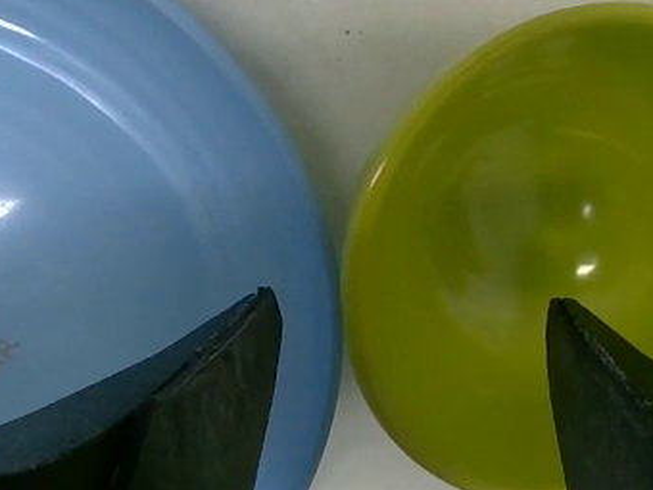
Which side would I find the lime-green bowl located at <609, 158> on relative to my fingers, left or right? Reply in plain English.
The lime-green bowl located at <609, 158> lies to the gripper's right.
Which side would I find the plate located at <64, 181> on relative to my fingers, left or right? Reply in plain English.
The plate located at <64, 181> lies to the gripper's left.
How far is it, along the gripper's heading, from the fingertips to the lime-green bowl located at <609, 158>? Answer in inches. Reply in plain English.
The fingertips would come level with the lime-green bowl located at <609, 158> after a forward move of 2.3 inches.
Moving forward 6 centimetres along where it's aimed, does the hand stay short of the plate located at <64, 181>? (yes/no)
No.
